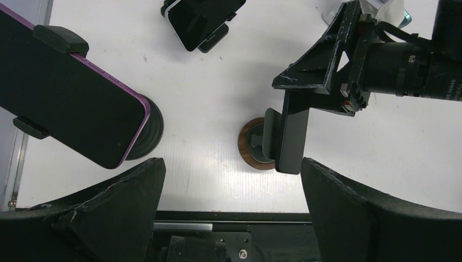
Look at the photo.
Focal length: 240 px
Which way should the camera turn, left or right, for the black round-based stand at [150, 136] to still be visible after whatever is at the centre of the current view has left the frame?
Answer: left
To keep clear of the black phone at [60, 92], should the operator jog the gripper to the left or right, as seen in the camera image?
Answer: right
